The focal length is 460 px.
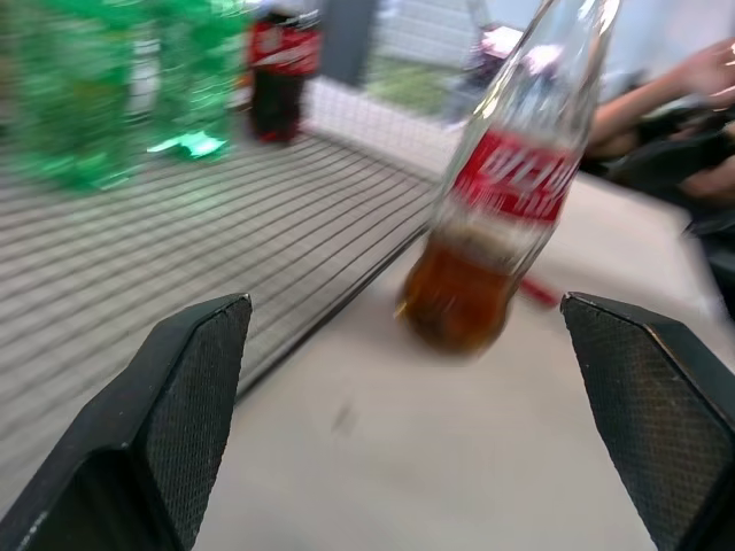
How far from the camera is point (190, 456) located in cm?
6.8

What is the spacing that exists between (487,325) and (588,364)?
0.440ft

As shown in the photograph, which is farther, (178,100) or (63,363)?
(178,100)

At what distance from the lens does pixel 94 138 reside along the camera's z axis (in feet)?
0.802

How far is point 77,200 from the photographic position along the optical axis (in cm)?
25.4

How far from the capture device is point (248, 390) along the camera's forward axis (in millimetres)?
173

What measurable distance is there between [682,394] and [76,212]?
0.277 m

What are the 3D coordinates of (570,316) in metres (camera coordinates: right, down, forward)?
(0.043, 0.009, 0.097)

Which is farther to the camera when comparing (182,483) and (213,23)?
(213,23)

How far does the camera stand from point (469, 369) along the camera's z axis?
0.722 feet

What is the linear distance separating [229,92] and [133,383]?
31.0 centimetres

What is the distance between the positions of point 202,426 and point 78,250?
0.621 ft

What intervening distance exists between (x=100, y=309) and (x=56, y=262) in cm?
4.2

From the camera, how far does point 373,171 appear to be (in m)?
0.416

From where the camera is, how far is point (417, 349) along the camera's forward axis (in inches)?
8.77

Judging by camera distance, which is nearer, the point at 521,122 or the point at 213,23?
the point at 521,122

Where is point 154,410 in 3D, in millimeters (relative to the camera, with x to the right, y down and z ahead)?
(-28, 18, 59)

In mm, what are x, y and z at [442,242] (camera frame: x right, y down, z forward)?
(36, -15, 215)

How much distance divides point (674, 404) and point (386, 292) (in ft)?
0.630

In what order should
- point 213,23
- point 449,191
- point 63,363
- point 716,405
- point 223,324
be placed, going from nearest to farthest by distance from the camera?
point 716,405
point 223,324
point 63,363
point 449,191
point 213,23

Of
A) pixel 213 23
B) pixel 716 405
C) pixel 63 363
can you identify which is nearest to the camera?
pixel 716 405

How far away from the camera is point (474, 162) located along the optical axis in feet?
0.642

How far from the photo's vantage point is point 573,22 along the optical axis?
17.2 cm
